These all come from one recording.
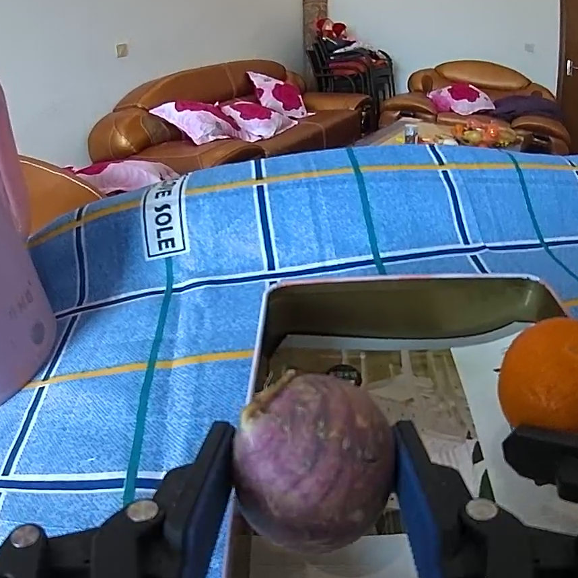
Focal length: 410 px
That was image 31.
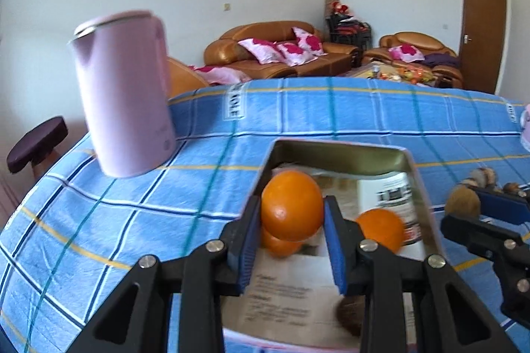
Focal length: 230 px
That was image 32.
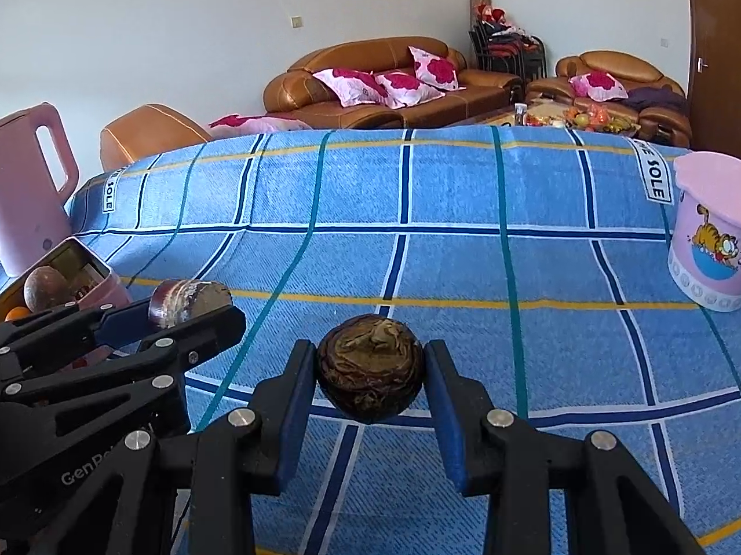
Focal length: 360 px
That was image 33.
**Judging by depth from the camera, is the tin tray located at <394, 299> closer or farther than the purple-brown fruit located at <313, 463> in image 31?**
Farther.

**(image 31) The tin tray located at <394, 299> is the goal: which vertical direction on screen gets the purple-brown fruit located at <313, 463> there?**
Up.

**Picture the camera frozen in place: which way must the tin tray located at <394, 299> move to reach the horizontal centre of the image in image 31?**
Left.

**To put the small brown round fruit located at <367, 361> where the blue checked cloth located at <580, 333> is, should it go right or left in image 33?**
Right.

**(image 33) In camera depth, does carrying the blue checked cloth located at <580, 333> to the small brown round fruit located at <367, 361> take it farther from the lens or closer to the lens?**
Closer.

